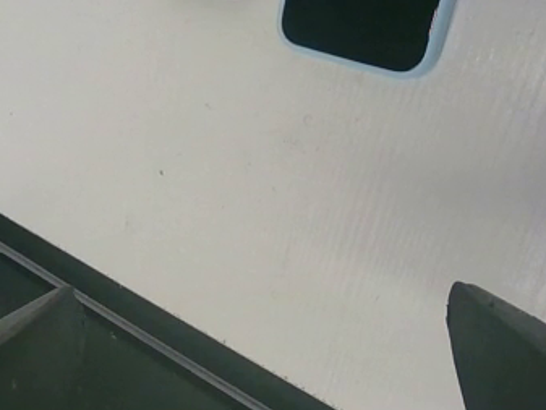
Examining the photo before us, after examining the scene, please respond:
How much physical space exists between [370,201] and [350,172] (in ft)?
0.056

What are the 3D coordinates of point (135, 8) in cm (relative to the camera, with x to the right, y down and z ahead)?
(-8.0, -11.4, 37.1)

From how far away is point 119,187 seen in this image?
403 mm

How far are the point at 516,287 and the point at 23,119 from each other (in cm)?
34.4

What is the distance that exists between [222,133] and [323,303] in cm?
10.8

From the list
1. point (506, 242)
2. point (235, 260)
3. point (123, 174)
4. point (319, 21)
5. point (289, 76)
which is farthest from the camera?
point (123, 174)

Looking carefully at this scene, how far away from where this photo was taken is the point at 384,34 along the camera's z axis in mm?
280

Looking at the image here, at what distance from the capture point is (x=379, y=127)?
0.298 m

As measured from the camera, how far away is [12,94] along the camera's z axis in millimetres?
449

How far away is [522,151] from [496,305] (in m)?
0.159

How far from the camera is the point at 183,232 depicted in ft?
1.245

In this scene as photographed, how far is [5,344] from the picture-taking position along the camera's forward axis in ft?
0.344

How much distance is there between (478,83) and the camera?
10.63 inches

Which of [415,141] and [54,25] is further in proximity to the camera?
[54,25]

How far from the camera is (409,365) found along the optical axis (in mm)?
311

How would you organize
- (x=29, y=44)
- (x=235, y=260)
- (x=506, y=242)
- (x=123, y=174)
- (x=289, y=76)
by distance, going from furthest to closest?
(x=29, y=44)
(x=123, y=174)
(x=235, y=260)
(x=289, y=76)
(x=506, y=242)

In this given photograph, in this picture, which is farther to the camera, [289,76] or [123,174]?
[123,174]

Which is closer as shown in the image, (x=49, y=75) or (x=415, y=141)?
(x=415, y=141)

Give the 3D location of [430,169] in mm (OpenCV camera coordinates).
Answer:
(71, -16, 289)

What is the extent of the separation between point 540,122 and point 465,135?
0.031 m

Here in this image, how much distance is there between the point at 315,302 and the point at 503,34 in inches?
6.29

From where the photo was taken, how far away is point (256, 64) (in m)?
0.331

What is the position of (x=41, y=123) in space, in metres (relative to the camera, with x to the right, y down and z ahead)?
(-0.160, -0.056, 0.436)
